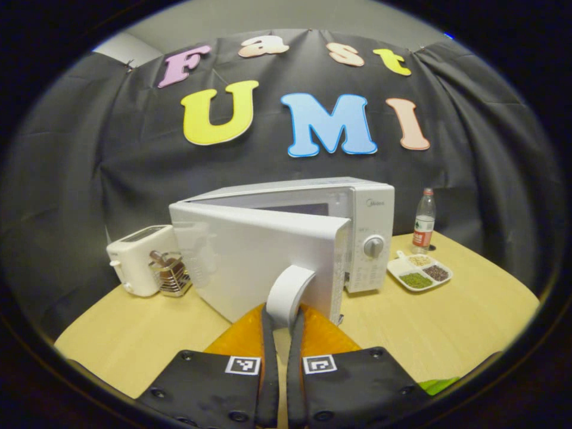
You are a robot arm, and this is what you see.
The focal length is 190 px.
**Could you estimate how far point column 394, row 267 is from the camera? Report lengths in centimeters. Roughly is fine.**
46 cm.

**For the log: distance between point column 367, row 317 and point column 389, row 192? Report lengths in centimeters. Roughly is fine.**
28 cm.

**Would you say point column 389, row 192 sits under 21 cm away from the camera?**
Nope.

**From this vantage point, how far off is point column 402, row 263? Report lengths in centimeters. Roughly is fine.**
47 cm.

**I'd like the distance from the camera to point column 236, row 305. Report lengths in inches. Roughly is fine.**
9 in.

